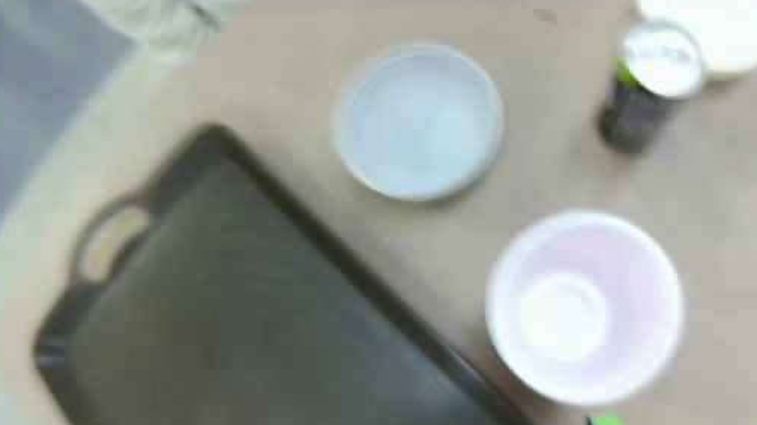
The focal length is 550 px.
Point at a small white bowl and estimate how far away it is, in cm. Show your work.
Position in the image: (418, 128)
Opposite edges: (363, 67), (476, 180)
Apparent size = sqrt((476 - 363)^2 + (180 - 67)^2) = 160 px
Real size: about 11.7 cm
Depth = focal length * real size / apparent size = 550 * 11.7 / 160 = 40.2 cm
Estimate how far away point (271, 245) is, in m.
0.408
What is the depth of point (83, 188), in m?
0.456
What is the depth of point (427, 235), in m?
0.394
